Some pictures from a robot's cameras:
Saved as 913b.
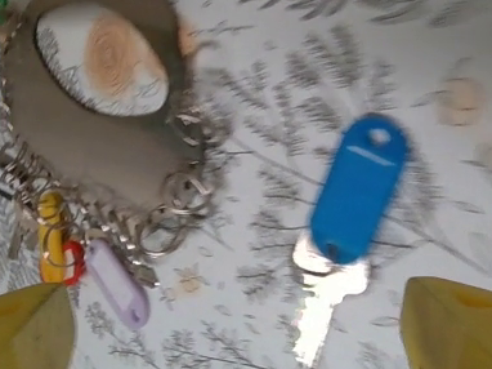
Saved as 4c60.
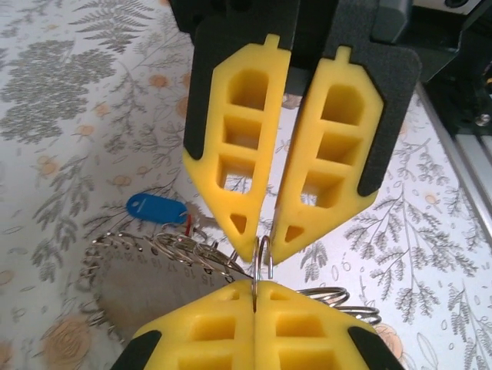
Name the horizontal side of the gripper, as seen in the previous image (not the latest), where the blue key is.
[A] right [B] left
A
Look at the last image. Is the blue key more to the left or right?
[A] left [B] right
A
